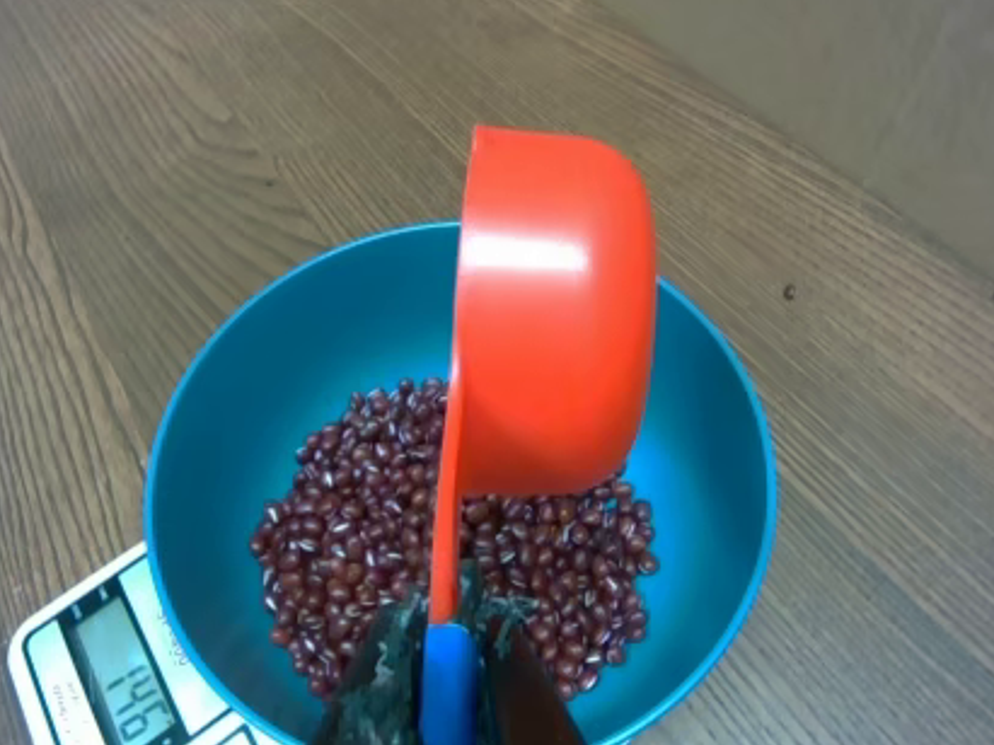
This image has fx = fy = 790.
Question: Within 2.2cm, is the end effector aimed at the scoop seen at (555, 274)?
A) Yes B) No
Answer: B

Question: To aim at the white scale seen at (141, 736), where should the TCP go, across and up or down?
A) 10.7cm to the left; 14.4cm up B) 10.7cm to the right; 14.4cm down C) 10.7cm to the left; 14.4cm down D) 10.7cm to the right; 14.4cm up
Answer: C

Question: Relative to my fingertips, how far to the side is the blue bowl seen at (339, 335)?
A) 4.6cm to the right B) 4.6cm to the left
Answer: B

Question: Teleop check — nudging the hand 20cm forward, would it still be short of the white scale seen at (141, 736)?
A) Yes B) No
Answer: B

Question: Estimate how much forward motion is left before the fingertips draw even with the scoop seen at (555, 274).
A) 9.4cm B) 18.0cm C) 4.9cm D) 2.6cm
Answer: D

Question: Forward gap along the gripper's axis between gripper tips and the blue bowl seen at (339, 335)?
A) 38.5cm B) 18.0cm
Answer: B

